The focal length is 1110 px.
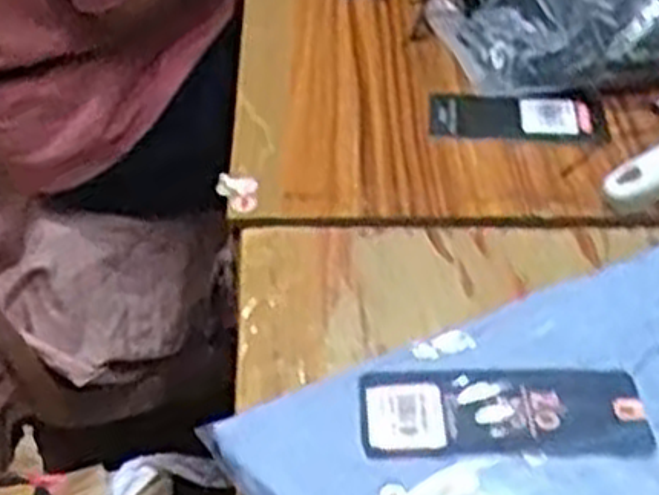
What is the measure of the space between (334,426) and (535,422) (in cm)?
8.5

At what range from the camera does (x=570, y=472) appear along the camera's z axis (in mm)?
474

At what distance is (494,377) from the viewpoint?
1.675 feet

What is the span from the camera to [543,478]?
471mm

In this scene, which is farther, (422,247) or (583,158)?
(583,158)

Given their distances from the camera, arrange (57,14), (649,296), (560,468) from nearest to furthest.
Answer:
1. (560,468)
2. (649,296)
3. (57,14)

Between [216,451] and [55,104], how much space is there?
51.0 cm

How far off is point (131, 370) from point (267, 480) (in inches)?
25.32

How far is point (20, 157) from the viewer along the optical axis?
97.8 cm

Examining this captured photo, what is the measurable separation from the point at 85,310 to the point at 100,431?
0.642 feet

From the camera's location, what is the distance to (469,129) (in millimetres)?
704

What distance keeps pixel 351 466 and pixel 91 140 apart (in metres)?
0.544

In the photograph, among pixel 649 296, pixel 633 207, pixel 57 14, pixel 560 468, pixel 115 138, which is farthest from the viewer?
pixel 115 138

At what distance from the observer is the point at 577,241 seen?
2.022ft

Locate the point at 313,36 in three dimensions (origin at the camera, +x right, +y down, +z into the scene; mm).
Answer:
(-11, -152, 792)

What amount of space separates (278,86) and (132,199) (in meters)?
0.297

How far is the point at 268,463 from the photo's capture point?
476 millimetres

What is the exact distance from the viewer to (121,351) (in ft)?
3.455

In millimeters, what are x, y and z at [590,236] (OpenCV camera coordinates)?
(141, -7, 619)

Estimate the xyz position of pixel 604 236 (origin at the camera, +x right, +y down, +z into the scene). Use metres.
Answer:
(0.148, -0.007, 0.618)

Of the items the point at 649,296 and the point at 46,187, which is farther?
the point at 46,187

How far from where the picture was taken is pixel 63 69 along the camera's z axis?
90.0 cm

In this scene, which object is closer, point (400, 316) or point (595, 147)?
point (400, 316)
